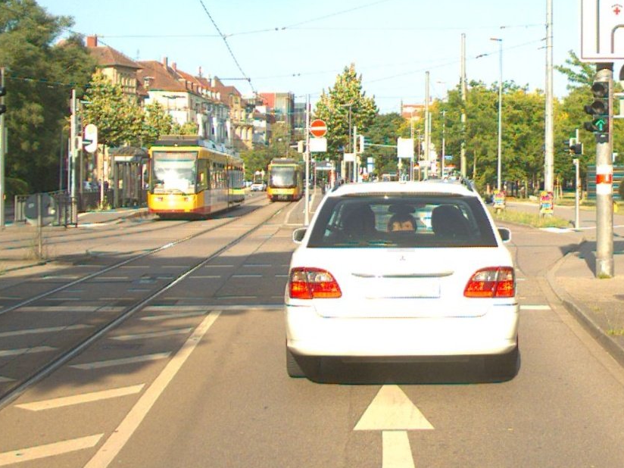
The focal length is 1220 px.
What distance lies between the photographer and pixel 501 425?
25.6ft

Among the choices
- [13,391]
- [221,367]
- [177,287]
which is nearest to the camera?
[13,391]

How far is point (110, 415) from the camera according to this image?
8.38m

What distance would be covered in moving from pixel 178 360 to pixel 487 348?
341 cm

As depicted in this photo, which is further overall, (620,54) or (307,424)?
(620,54)

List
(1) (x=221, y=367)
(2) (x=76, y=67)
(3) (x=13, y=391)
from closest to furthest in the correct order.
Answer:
(3) (x=13, y=391) < (1) (x=221, y=367) < (2) (x=76, y=67)

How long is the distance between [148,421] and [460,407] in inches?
81.4

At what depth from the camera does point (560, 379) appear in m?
9.34

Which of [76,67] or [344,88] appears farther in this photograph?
[76,67]

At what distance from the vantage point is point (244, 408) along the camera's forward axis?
839 centimetres

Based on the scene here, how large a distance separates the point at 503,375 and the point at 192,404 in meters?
2.27

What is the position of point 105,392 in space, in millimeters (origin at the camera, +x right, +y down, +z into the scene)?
(-1480, 1091, 9184)

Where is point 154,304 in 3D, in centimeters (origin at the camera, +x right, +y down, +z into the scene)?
(-195, 84, 1579)

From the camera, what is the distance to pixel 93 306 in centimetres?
1559

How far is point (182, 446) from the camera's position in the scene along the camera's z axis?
7.35 metres

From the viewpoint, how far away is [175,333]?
1253 cm

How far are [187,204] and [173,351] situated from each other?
40407mm

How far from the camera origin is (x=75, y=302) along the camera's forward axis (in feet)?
53.0

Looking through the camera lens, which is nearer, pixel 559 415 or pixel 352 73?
pixel 559 415

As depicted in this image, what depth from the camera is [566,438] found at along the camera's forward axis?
730cm

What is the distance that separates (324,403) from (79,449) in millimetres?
1848

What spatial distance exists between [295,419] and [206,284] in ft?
35.0

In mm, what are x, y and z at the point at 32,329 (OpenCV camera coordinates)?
(-2851, 934, 13122)
